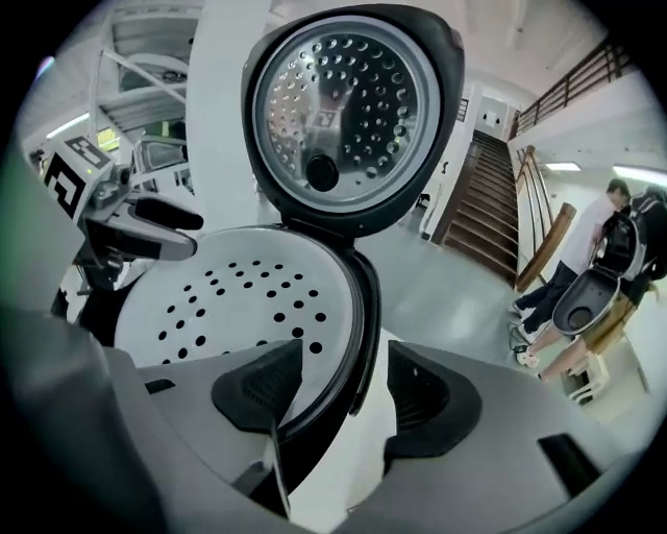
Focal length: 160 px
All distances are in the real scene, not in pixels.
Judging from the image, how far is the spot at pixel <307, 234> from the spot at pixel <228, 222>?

The distance is about 68.7 cm.

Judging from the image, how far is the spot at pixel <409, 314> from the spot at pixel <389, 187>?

The distance is about 120.2 cm.

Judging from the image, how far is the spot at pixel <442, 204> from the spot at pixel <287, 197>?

The distance is about 201.0 cm.

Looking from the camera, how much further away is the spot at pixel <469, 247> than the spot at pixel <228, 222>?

Looks like 110.2 cm.

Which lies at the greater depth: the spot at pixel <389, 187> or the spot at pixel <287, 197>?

The spot at pixel <287, 197>, I'd say.

